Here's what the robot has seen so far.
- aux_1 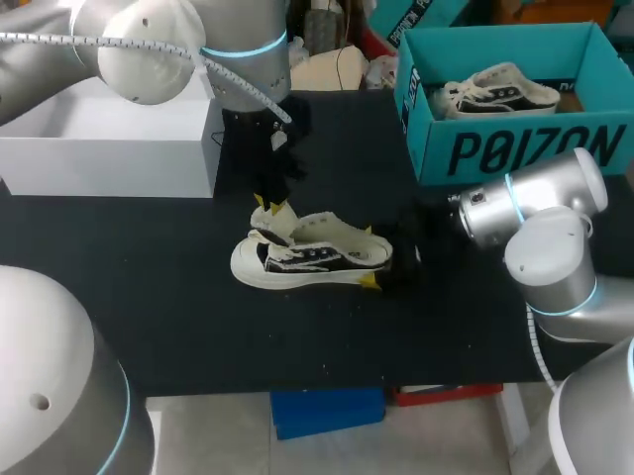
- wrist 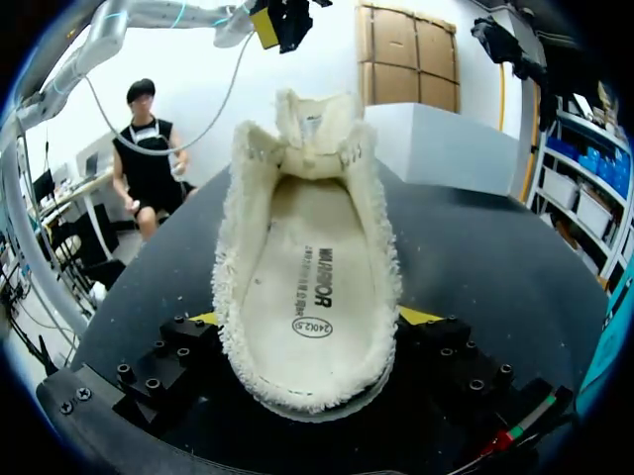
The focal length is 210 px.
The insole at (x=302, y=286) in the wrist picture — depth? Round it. 4 inches.
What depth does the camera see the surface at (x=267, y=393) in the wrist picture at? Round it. 2 inches.
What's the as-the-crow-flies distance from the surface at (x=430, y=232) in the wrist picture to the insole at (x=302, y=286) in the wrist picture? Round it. 6 inches.
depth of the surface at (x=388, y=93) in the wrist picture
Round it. 43 inches.
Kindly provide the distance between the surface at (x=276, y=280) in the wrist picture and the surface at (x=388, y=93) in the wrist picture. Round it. 58 inches.
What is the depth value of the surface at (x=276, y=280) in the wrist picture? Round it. 4 inches.
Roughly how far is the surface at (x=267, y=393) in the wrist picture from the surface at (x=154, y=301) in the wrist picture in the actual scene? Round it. 5 inches.
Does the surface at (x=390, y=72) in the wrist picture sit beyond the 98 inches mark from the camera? No.
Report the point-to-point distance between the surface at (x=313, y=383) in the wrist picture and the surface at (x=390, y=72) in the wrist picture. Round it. 62 inches.
